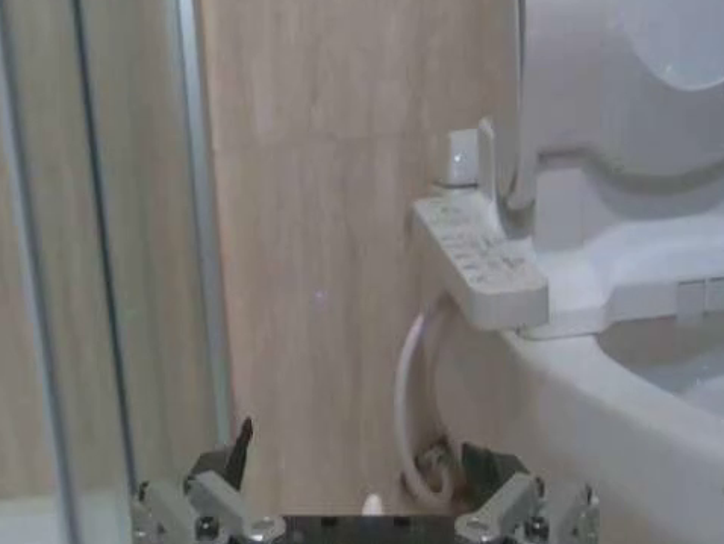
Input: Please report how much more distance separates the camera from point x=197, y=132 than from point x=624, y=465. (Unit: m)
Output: About 0.442 meters
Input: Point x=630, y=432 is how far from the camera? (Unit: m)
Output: About 0.371 meters
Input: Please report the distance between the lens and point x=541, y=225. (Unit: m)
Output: About 0.563 meters
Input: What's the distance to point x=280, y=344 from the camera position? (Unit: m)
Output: About 0.839 meters
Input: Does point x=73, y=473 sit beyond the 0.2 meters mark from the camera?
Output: Yes
